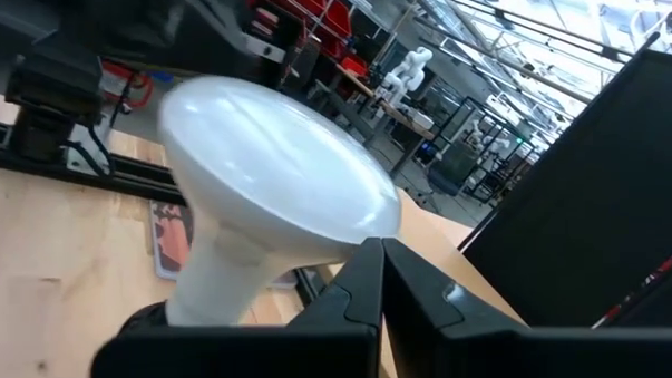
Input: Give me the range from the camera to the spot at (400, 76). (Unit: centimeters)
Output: 314.0
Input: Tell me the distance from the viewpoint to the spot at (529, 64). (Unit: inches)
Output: 188.1
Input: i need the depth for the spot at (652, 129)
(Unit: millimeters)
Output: 955
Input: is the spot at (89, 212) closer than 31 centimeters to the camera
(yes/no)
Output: no
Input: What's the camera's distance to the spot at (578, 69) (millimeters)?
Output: 4442
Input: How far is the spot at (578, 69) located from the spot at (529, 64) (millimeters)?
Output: 591
